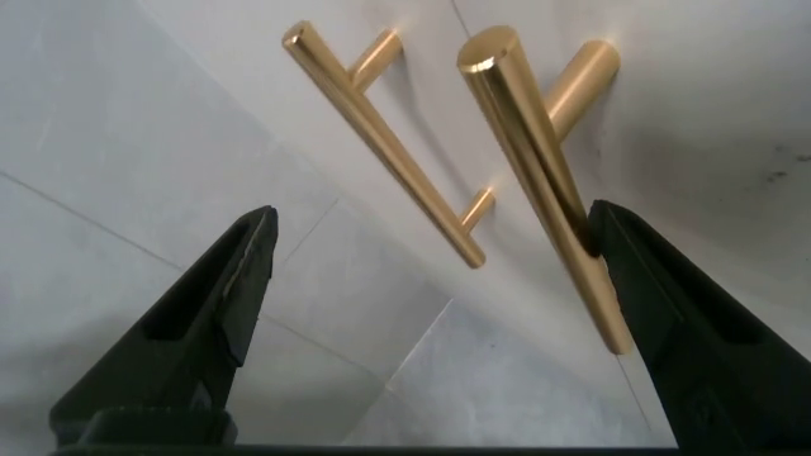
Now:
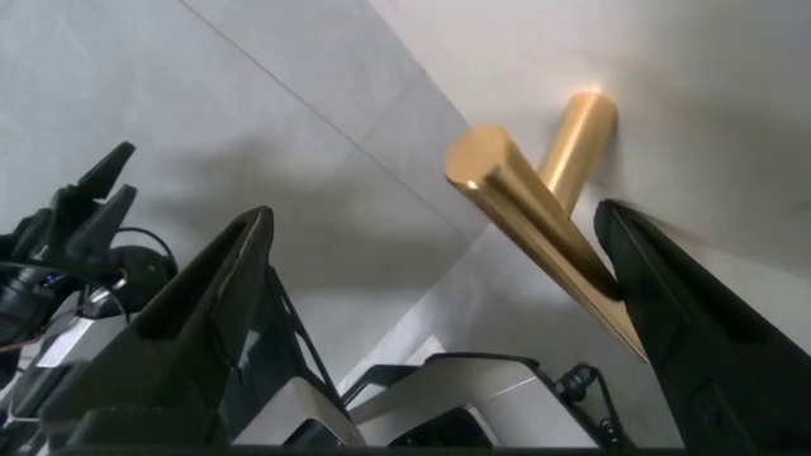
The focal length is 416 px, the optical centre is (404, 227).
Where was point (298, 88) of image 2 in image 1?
[154, 270]
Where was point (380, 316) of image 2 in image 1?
out of view
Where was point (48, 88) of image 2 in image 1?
out of view
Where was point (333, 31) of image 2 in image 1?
[192, 212]
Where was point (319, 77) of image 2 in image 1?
[180, 257]
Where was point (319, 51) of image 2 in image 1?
[178, 232]
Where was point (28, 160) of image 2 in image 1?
out of view
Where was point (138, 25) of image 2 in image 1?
out of view
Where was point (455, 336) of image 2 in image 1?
out of view
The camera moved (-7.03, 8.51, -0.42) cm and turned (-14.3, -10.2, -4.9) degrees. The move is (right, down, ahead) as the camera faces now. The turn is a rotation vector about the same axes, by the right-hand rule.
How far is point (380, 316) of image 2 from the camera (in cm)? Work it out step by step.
Same point in image 1: out of view, so can't triangulate
Estimated depth ≈ 95.0 cm
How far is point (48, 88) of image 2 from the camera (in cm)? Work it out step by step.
Same point in image 1: out of view, so can't triangulate
Estimated depth ≈ 45.6 cm
